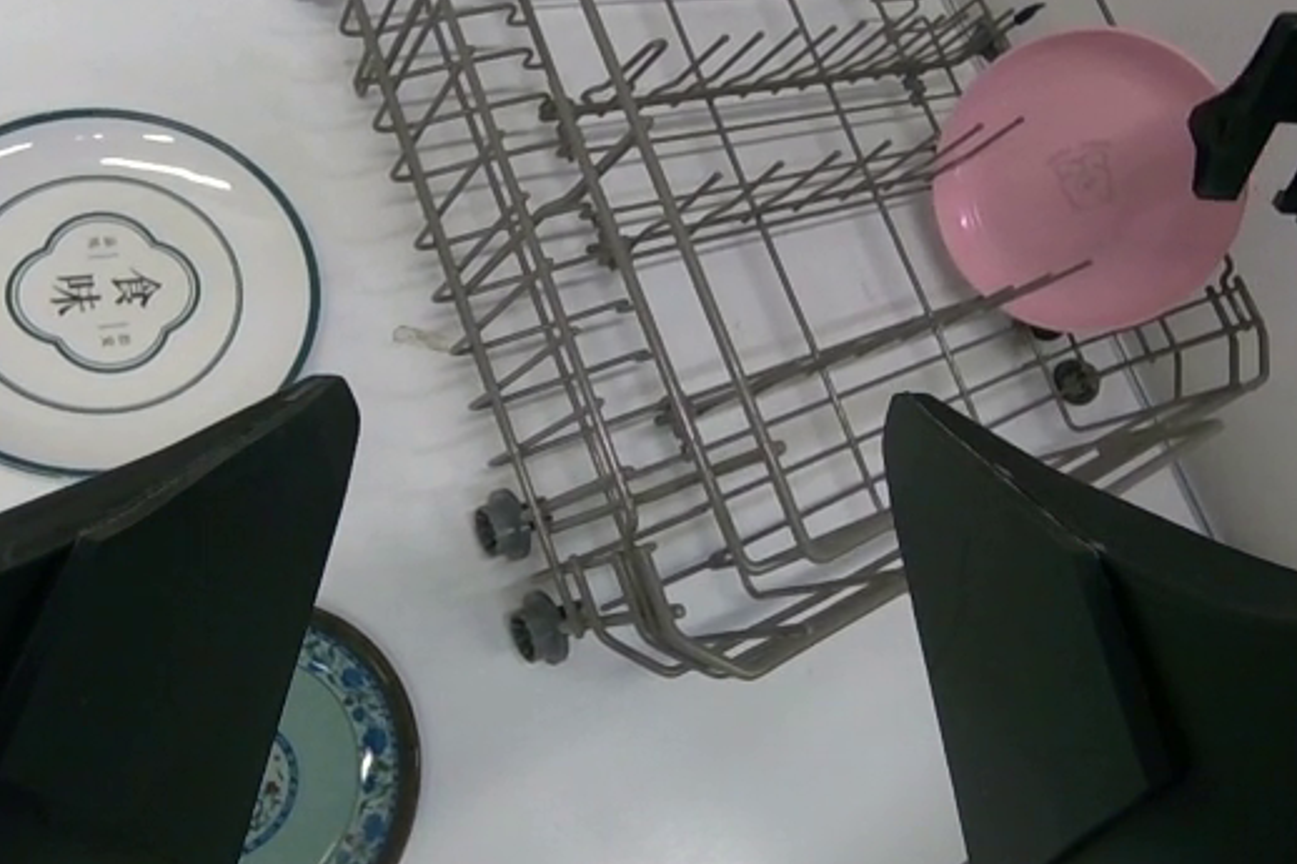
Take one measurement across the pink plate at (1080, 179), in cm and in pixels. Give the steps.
Physical span ≈ 19.4 cm
Edges: (1049, 39), (1118, 328)
Span in pixels = sqrt((1118 - 1049)^2 + (328 - 39)^2) = 297 px
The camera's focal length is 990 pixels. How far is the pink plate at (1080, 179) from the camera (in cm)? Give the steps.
Depth = focal length * physical span / span in pixels = 990 * 19.4 / 297 = 64.7 cm
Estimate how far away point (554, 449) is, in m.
0.522
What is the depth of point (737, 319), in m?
0.607
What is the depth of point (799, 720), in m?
0.547
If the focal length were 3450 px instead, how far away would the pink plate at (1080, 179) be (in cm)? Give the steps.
Depth = focal length * physical span / span in pixels = 3450 * 19.4 / 297 = 225.4 cm
